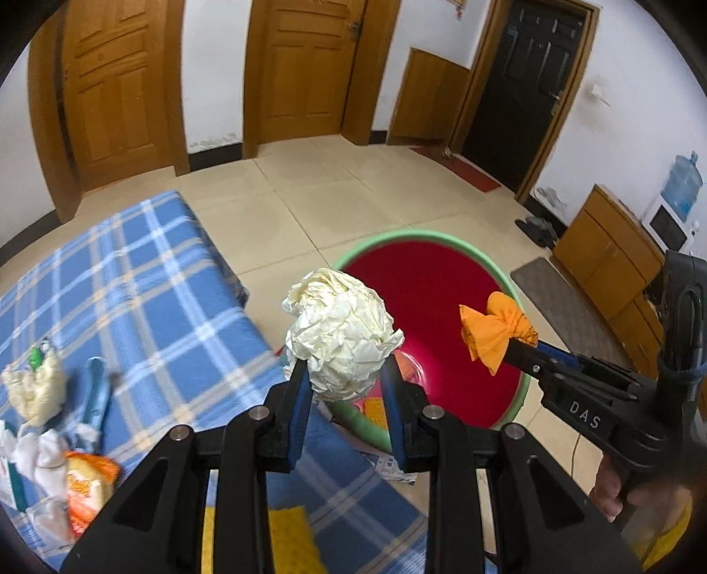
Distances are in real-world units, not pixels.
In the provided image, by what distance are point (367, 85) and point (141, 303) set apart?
2078 mm

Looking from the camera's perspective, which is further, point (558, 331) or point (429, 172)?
point (429, 172)

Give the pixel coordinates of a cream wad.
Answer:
(38, 384)

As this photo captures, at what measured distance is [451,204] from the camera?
1548 mm

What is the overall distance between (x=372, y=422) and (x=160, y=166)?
6.467ft

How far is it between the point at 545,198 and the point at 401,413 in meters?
2.330

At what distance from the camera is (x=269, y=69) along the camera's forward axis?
1.276 metres

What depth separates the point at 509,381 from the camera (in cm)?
25.6

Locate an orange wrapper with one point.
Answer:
(86,490)

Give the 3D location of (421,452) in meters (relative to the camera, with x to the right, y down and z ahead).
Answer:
(0.019, 0.043, 0.062)

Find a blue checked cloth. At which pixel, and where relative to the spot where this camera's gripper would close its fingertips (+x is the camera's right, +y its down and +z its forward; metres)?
(142, 283), offset (-0.192, -0.043, 0.067)

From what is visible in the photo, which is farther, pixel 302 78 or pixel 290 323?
pixel 302 78

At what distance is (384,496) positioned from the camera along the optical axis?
5.14 inches

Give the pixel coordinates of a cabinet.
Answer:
(619, 252)

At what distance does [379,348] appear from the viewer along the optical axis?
103mm

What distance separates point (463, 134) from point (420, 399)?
111.12 inches

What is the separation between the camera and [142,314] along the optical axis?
179mm

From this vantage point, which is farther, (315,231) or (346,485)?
(315,231)

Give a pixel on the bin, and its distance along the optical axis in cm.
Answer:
(424, 318), 42.3 cm

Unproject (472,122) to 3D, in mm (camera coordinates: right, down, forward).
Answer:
(1182, -1642, 2058)

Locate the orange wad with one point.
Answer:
(497, 329)

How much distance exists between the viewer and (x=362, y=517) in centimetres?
12.1

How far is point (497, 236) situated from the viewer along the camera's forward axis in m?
1.417
